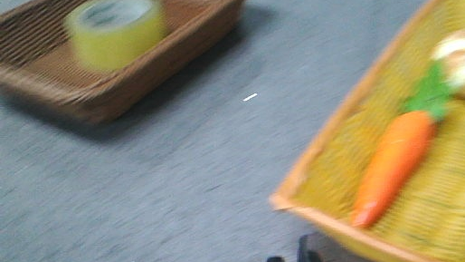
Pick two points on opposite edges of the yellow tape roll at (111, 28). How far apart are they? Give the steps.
Actual size ≈ 11.6 cm
Edges: (72, 45), (163, 14)
Apparent size = sqrt((163 - 72)^2 + (45 - 14)^2) = 96 px
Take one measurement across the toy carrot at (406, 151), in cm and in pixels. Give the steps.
Actual size ≈ 4.1 cm
Edges: (382, 136), (421, 160)
Apparent size = sqrt((421 - 382)^2 + (160 - 136)^2) = 46 px
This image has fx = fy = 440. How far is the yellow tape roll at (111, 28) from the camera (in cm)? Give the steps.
Depth = focal length * actual size / apparent size = 440 * 11.6 / 96 = 53.2 cm
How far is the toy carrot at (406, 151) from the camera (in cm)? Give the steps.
Depth = focal length * actual size / apparent size = 440 * 4.1 / 46 = 39.2 cm
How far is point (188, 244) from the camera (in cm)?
37.5
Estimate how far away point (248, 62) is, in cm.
58.7
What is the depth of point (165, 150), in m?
0.463
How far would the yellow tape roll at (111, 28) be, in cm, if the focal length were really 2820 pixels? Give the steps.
Depth = focal length * actual size / apparent size = 2820 * 11.6 / 96 = 340.8 cm
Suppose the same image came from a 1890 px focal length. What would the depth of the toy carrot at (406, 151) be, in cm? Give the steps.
Depth = focal length * actual size / apparent size = 1890 * 4.1 / 46 = 168.5 cm
